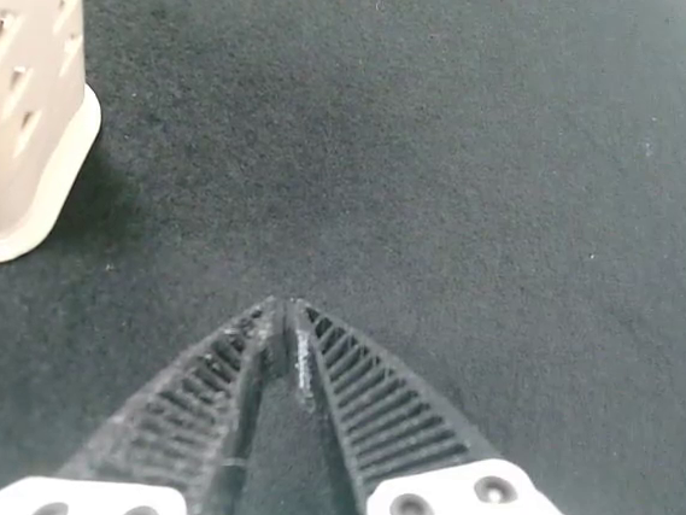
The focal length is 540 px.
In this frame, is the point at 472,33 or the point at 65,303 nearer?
the point at 65,303

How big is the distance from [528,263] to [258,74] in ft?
0.517

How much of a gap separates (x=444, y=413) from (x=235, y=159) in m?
0.167

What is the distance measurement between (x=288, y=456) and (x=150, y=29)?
19.3 cm

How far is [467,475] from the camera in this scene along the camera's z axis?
0.268 feet

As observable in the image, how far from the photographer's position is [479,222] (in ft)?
0.863

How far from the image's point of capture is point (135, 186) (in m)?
0.217

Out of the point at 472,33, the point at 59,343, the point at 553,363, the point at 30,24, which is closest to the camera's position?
the point at 30,24

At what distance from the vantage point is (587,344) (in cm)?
25.6

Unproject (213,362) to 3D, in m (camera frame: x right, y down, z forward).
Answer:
(-0.026, 0.021, 0.112)

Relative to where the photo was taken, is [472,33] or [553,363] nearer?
[553,363]

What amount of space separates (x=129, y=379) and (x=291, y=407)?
57 mm

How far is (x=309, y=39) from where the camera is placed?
0.273m

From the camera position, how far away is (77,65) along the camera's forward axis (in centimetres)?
18.5

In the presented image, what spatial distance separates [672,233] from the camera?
30.2 centimetres

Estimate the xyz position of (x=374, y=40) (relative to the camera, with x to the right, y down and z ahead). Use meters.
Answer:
(0.017, -0.115, 0.287)

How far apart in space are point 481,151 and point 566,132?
62 millimetres

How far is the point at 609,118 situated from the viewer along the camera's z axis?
0.323m

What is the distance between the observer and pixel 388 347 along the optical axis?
22.4cm

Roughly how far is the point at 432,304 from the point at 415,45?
14.8 centimetres

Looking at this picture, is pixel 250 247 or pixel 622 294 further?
pixel 622 294

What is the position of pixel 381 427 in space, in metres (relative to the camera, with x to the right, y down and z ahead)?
(0.007, 0.030, 0.097)

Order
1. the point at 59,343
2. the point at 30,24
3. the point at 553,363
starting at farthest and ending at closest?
the point at 553,363 → the point at 59,343 → the point at 30,24
